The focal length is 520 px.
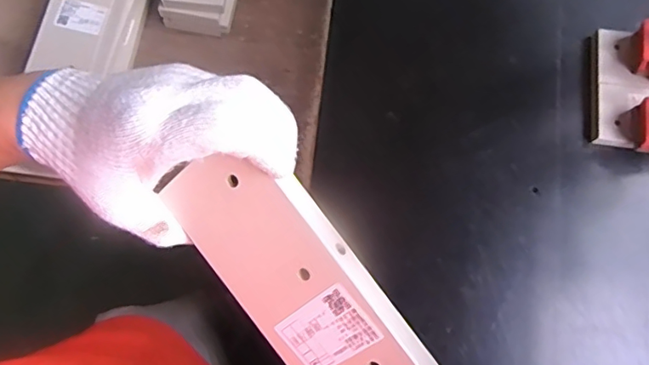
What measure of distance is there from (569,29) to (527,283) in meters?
0.375

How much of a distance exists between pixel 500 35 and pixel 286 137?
591 millimetres

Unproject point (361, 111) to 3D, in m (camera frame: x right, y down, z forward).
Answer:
(0.048, -0.096, 0.728)

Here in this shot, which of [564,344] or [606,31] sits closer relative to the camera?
[564,344]

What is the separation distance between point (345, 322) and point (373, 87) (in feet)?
1.617

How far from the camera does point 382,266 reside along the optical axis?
26.85 inches

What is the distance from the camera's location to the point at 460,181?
2.332 feet

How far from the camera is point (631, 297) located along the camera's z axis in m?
0.692

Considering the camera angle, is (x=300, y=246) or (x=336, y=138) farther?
(x=336, y=138)

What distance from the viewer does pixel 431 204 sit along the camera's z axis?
70.0 cm

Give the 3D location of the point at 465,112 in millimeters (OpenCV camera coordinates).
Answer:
(193, -95, 750)

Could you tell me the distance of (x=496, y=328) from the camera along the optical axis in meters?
0.663

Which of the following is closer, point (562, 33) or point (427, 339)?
point (427, 339)

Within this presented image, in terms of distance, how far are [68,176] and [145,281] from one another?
143.4 cm

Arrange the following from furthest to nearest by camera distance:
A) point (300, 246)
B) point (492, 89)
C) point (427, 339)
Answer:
point (492, 89)
point (427, 339)
point (300, 246)

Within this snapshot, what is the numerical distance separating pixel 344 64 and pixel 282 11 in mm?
122

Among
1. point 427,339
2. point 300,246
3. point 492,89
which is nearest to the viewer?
point 300,246

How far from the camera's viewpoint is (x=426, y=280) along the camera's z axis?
0.674 meters

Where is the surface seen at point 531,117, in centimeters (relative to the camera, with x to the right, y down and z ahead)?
(28.2, -8.8, 75.6)

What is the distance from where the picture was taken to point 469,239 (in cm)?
68.7

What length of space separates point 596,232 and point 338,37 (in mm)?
436

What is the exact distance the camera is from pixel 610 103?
0.749 metres

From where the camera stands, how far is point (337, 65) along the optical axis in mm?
750
